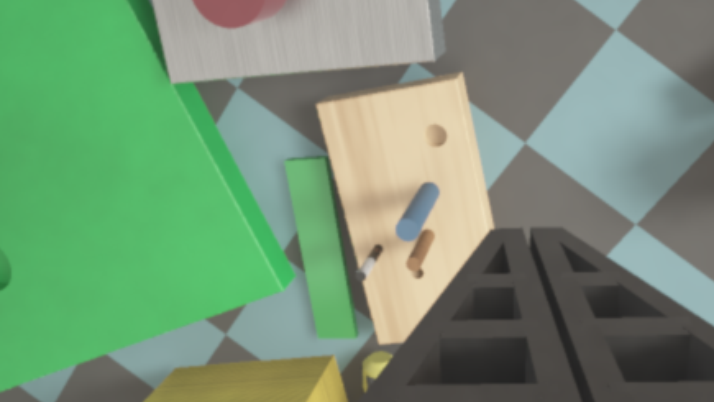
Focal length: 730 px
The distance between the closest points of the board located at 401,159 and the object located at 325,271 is 6 mm.
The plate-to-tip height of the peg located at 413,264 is 25 mm.
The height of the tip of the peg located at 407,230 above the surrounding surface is 37 mm.
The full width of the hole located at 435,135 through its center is 9 mm.
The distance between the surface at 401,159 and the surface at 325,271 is 65 mm.
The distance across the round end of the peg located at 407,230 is 8 mm.
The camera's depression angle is 63°.
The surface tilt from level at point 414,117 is 0°.
